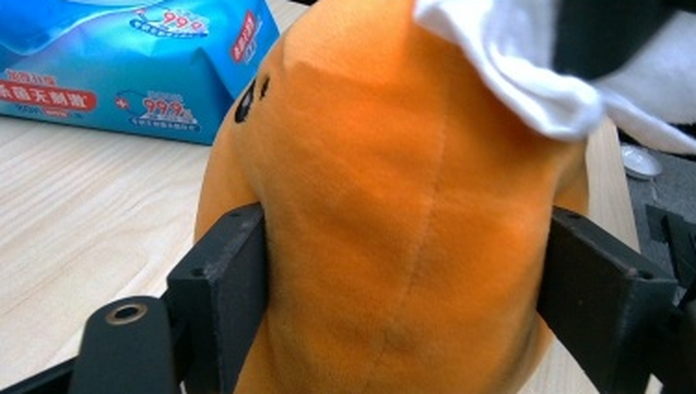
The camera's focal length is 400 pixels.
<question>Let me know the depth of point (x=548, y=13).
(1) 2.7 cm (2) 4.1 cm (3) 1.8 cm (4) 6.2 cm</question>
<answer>4</answer>
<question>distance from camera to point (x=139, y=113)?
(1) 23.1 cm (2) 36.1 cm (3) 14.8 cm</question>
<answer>1</answer>
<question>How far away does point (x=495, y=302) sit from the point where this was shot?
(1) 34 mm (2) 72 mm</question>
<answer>2</answer>
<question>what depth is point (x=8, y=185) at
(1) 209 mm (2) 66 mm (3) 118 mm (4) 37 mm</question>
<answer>1</answer>
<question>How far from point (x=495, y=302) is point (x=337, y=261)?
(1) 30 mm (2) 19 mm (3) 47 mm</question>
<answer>1</answer>
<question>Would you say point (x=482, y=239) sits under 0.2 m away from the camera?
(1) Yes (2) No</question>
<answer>1</answer>
